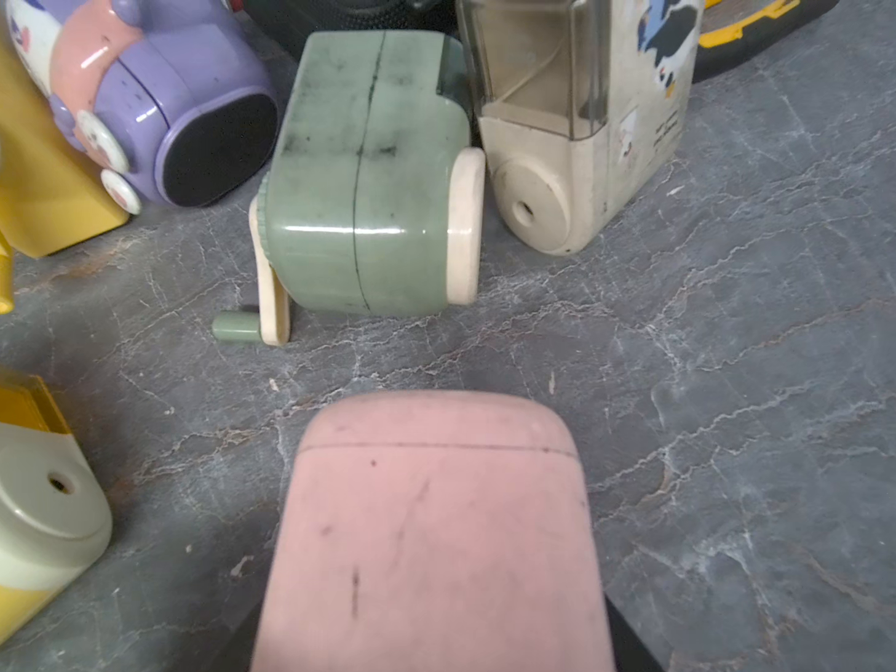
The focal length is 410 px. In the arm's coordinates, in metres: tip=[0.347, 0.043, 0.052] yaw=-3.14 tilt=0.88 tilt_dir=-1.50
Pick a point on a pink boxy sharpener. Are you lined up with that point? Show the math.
Pink boxy sharpener: pixel (430, 544)
Spot straight below the gripper: (440, 597)
Gap right in the picture ≈ 0.001 m
Gap up in the picture ≈ 0.009 m
Picture right, in the arm's axes = (cos(yaw), sin(yaw)) = (cos(-3.14), sin(-3.14)) = (-1.000, -0.002)
Picture up, in the arm's axes = (-sin(yaw), cos(yaw)) = (0.002, -1.000)
Move = gap right * picture right + gap up * picture up = 0.001 * (-1.000, -0.002) + 0.009 * (0.002, -1.000) = (-0.001, -0.009) m
Target = tip + move = (0.347, 0.043) + (-0.001, -0.009) = (0.346, 0.034) m
Distance to move = sqrt((-0.001)^2 + (-0.009)^2) = 0.009 m
Lined up (within 0.02 m)? 0.009 < 0.02, so yes
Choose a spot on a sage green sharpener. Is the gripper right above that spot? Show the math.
Sage green sharpener: pixel (368, 191)
Spot straight below the gripper: (440, 597)
Gap right in the picture ≈ -0.021 m
Gap up in the picture ≈ 0.099 m
Picture right, in the arm's axes = (cos(yaw), sin(yaw)) = (cos(-3.14), sin(-3.14)) = (-1.000, -0.002)
Picture up, in the arm's axes = (-sin(yaw), cos(yaw)) = (0.002, -1.000)
Move = gap right * picture right + gap up * picture up = -0.021 * (-1.000, -0.002) + 0.099 * (0.002, -1.000) = (0.021, -0.099) m
Target = tip + move = (0.347, 0.043) + (0.021, -0.099) = (0.368, -0.056) m
Distance to move = sqrt(0.021^2 + (-0.099)^2) = 0.101 m
Lined up (within 0.02 m)? 0.101 >= 0.02, so no
